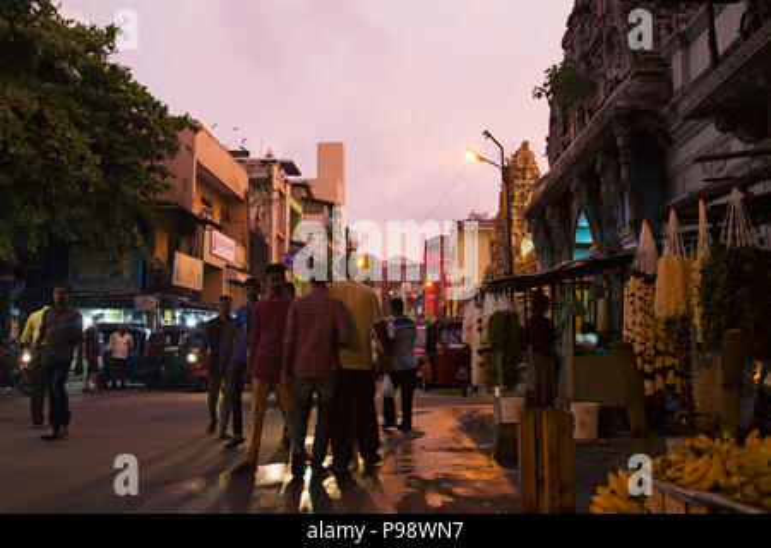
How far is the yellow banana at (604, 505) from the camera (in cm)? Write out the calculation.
Opposite edges: (589, 507), (618, 510)
Real size ≈ 15.2 cm
Size in the image = √((618 − 589)² + (510 − 507)²) = 29 px
Focal length ≈ 660 px
Distance = focal length × real size / size in the image = 660 × 15.2 / 29 = 345.9 cm
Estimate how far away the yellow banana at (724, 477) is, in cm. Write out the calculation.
Opposite edges: (725, 466), (723, 491)
Real size ≈ 11.5 cm
Size in the image = √((725 − 723)² + (491 − 466)²) = 25 px
Distance = focal length × real size / size in the image = 660 × 11.5 / 25 = 303.6 cm
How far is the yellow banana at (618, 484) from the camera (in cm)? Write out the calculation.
Opposite edges: (621, 469), (621, 495)
Real size ≈ 14.1 cm
Size in the image = 495 − 469 = 26 px
Distance = focal length × real size / size in the image = 660 × 14.1 / 26 = 357.9 cm
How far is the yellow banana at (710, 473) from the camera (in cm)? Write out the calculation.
Opposite edges: (708, 456), (708, 491)
Real size ≈ 16.4 cm
Size in the image = 491 − 456 = 35 px
Distance = focal length × real size / size in the image = 660 × 16.4 / 35 = 309.3 cm
